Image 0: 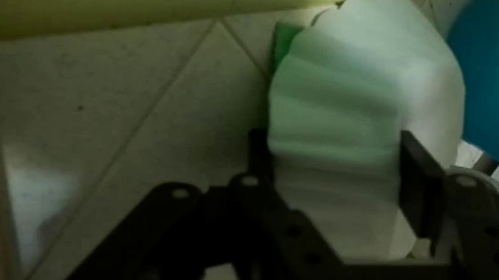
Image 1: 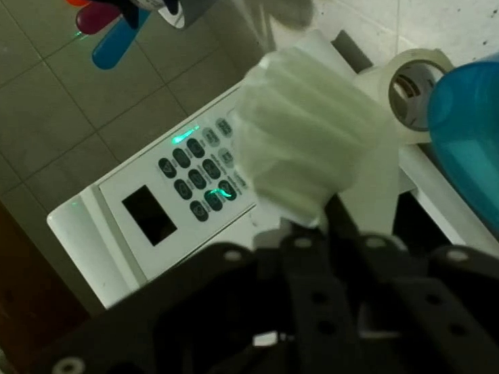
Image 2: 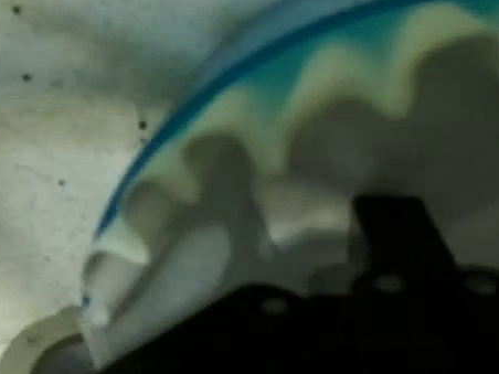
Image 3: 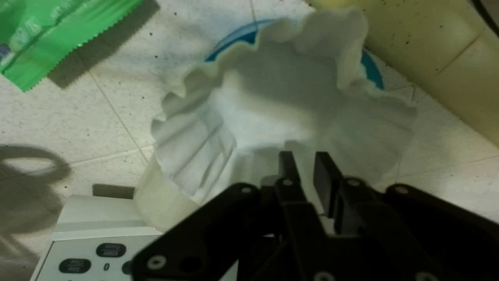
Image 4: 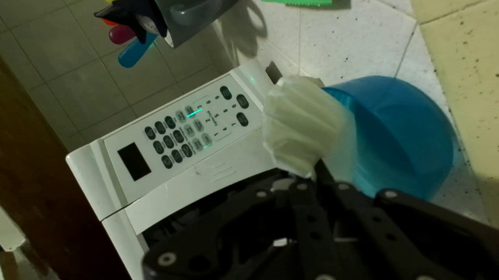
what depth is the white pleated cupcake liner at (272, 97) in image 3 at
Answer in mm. 174
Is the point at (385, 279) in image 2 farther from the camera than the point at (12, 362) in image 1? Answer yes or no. no
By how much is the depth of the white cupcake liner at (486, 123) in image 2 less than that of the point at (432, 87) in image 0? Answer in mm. 25
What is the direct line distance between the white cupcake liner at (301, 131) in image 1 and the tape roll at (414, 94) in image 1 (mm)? 181
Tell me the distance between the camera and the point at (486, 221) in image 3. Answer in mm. 102
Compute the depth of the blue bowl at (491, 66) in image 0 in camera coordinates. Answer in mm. 258
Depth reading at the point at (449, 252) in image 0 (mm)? 108
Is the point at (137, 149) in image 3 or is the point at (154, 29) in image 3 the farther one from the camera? point at (137, 149) in image 3
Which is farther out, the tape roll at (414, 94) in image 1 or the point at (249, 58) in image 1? point at (249, 58) in image 1
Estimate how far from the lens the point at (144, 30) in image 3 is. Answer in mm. 167
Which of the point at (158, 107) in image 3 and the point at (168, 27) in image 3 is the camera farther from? point at (158, 107) in image 3
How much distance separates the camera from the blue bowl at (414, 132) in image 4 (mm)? 174
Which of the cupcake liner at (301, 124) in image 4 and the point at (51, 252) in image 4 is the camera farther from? point at (51, 252) in image 4
